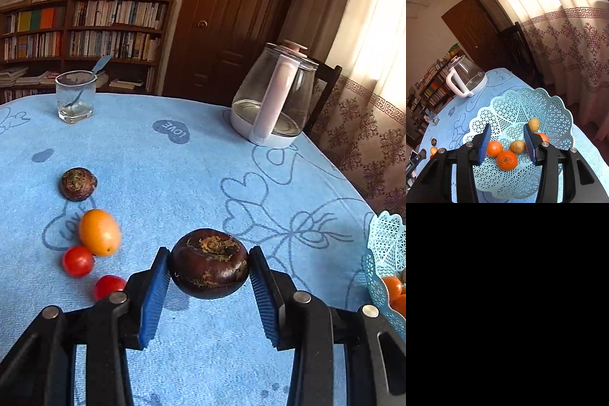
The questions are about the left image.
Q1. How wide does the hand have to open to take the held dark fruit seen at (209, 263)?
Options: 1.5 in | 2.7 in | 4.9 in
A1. 1.5 in

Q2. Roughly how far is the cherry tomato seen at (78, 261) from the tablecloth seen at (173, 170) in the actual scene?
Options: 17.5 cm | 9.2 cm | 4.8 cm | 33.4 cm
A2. 17.5 cm

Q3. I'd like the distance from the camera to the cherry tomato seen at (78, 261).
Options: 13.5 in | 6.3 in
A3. 6.3 in

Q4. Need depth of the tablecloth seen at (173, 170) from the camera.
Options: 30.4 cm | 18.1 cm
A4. 30.4 cm

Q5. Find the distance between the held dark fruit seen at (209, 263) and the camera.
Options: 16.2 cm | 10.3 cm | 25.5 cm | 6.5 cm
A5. 10.3 cm

